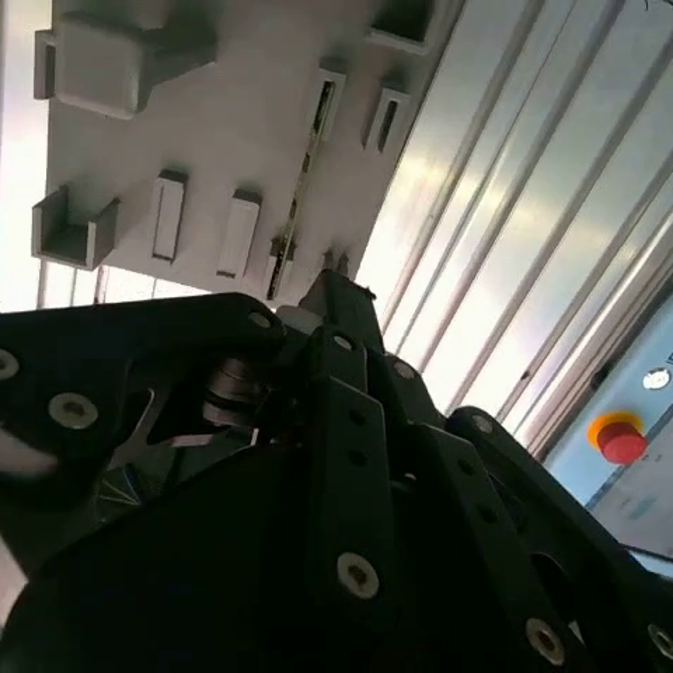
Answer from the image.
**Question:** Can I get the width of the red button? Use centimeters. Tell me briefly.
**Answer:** In reality, the red button is 3.0 centimeters wide.

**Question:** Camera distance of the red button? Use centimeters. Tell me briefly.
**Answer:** The camera is separated from the red button by 37.7 centimeters.

